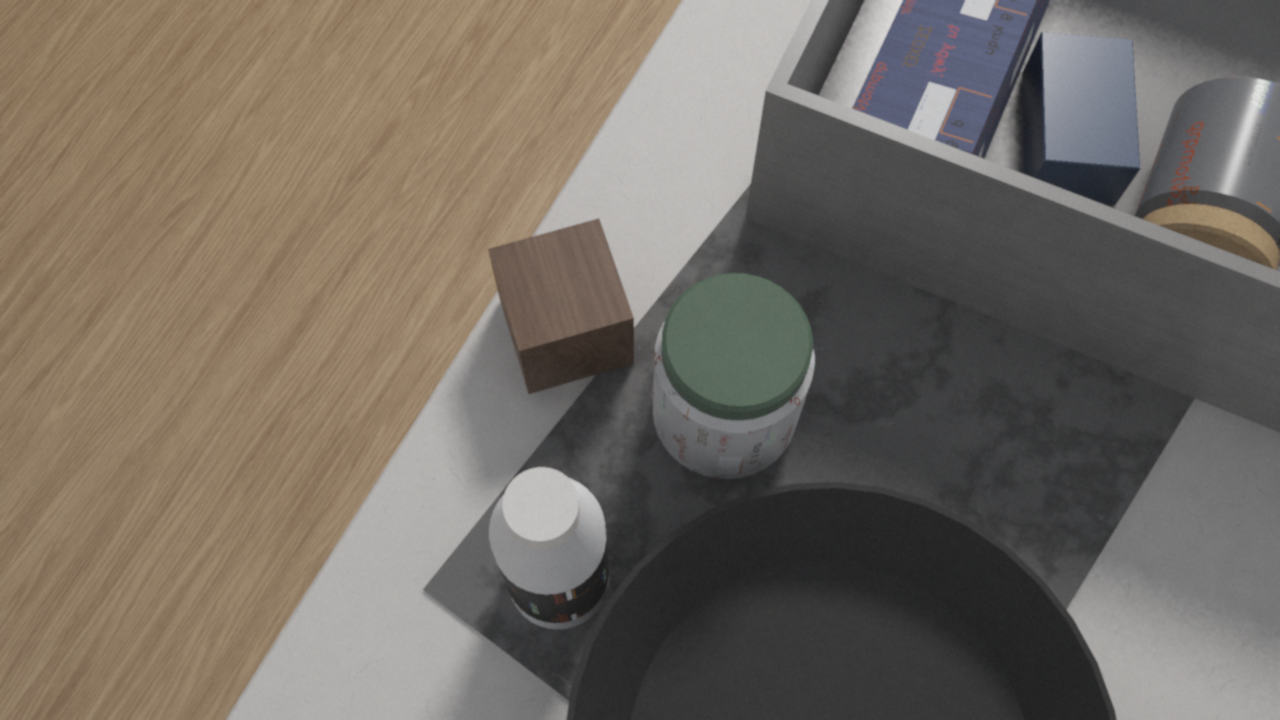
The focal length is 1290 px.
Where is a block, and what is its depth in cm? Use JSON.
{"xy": [1081, 115], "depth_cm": 67.8}
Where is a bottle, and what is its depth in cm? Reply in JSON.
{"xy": [551, 548], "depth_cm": 51.6}
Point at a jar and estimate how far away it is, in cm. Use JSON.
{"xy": [1221, 169], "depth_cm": 62.7}
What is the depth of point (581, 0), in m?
1.765
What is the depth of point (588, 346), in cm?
63.0
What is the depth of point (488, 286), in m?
1.597
